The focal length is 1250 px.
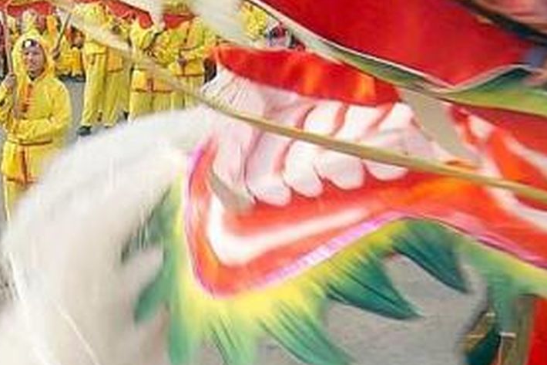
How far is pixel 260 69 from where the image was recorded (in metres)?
1.45

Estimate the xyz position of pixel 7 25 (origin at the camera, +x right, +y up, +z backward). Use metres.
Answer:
(-2.40, 1.43, -11.54)

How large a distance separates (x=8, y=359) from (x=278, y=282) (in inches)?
16.1

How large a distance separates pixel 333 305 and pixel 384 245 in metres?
0.08

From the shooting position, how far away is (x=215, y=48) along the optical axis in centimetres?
154

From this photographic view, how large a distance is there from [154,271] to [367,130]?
1.02 feet

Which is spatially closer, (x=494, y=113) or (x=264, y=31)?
(x=494, y=113)

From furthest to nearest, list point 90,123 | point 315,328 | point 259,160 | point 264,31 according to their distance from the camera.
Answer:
point 90,123, point 264,31, point 259,160, point 315,328

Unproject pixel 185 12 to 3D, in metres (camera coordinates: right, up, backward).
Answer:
(-0.16, 0.31, -2.27)

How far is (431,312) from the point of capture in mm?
1415

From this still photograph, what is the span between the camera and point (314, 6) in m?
1.23

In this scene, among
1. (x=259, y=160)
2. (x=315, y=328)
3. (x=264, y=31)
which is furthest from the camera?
(x=264, y=31)

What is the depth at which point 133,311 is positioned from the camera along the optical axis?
1451mm

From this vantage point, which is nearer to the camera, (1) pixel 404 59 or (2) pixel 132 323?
(1) pixel 404 59

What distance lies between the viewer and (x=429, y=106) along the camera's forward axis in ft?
4.06

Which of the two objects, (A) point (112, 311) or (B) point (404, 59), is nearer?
(B) point (404, 59)

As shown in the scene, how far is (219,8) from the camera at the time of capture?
1.33 meters

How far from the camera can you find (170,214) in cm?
147

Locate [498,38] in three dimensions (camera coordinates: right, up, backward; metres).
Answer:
(0.22, 0.14, -1.21)

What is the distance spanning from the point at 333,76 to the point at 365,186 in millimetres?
191

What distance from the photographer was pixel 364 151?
3.90ft

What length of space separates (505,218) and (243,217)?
0.32m
